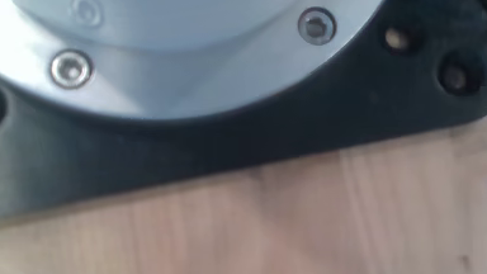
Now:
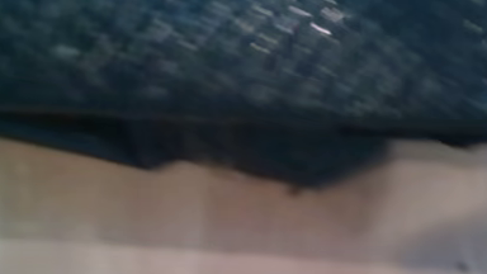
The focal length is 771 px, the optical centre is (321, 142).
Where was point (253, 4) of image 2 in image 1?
out of view
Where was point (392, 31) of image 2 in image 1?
out of view
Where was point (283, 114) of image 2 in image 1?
out of view
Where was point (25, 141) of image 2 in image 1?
out of view
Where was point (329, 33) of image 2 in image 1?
out of view
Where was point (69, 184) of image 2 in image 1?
out of view
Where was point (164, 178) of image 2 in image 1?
out of view
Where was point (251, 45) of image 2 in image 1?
out of view
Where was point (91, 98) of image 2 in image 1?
out of view
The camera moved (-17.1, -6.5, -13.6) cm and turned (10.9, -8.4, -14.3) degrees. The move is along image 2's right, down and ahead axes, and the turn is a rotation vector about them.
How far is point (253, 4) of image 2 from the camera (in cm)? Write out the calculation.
In image 1: out of view, so can't triangulate
Depth: about 25.2 cm
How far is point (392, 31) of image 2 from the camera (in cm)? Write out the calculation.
In image 1: out of view, so can't triangulate
Depth: about 25.0 cm
